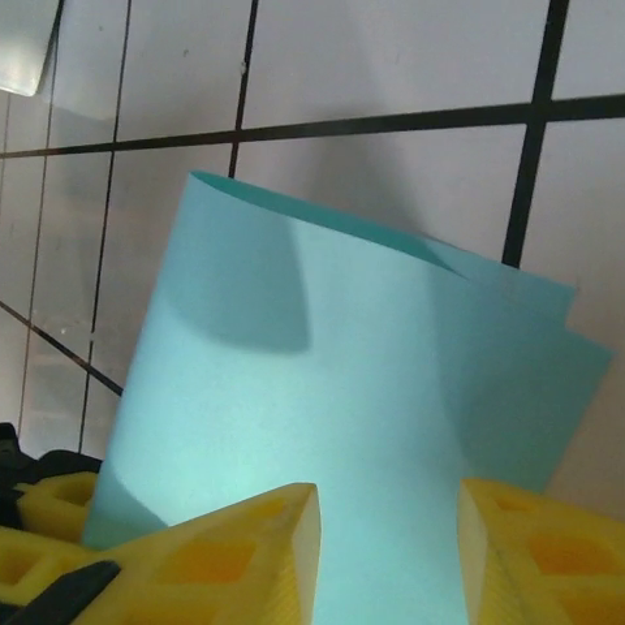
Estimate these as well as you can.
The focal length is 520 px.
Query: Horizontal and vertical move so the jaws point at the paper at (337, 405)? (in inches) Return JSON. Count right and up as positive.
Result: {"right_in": -0.4, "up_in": 0.3}
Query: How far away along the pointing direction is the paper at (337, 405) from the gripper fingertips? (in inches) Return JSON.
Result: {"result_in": 0.8}
